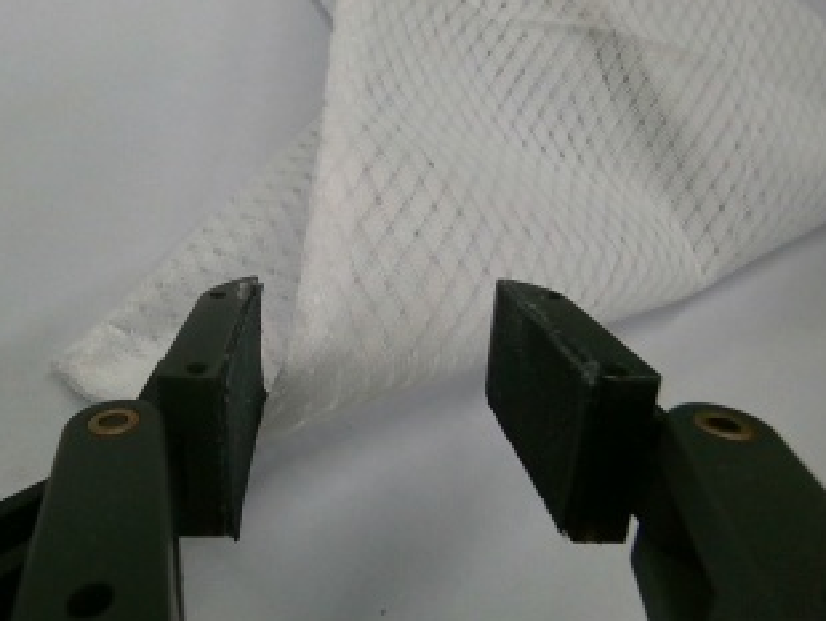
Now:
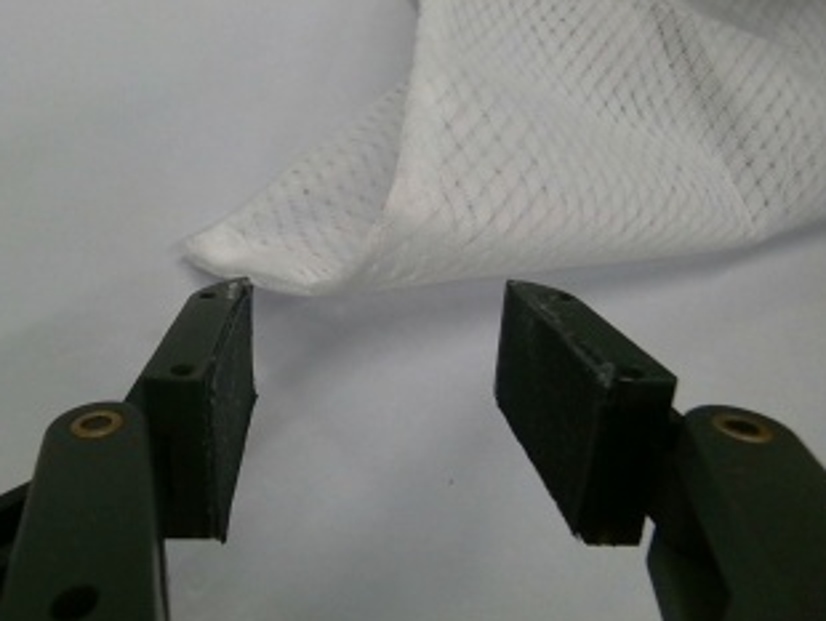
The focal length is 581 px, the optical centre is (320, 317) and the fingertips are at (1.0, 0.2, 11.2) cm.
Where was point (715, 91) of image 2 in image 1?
[660, 125]
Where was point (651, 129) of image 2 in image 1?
[592, 175]
